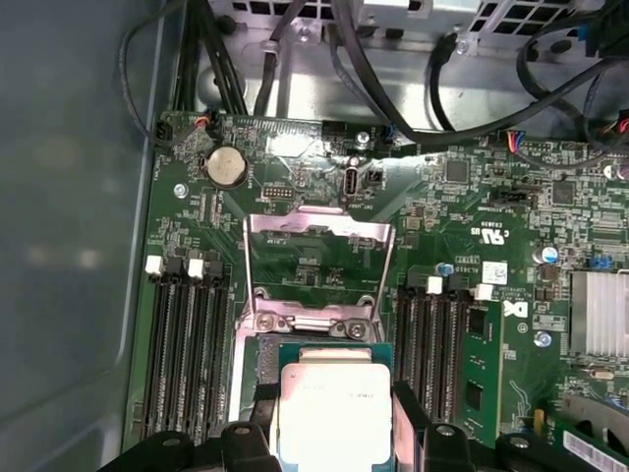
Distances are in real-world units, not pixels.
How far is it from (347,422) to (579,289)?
14.1 cm

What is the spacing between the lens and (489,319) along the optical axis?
178 millimetres

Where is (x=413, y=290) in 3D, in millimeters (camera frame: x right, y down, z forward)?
(49, 25, 190)

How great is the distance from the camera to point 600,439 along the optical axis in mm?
153

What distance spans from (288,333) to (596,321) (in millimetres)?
153

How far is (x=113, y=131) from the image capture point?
0.559 ft

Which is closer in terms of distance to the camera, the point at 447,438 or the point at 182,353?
the point at 447,438

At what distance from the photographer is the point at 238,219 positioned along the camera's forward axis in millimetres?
206

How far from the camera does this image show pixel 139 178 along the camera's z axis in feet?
0.652

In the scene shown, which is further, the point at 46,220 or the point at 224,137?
the point at 224,137

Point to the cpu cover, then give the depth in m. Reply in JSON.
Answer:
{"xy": [320, 227], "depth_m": 0.205}

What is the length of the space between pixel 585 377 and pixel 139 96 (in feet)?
0.879

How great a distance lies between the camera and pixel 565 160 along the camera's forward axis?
0.210 m

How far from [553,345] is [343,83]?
0.602 feet

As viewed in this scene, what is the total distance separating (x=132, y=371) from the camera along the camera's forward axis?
197 millimetres

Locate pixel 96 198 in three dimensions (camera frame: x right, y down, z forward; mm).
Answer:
(-90, -17, 161)

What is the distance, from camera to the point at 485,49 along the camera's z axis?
0.755 ft

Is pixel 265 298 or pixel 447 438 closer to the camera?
pixel 447 438
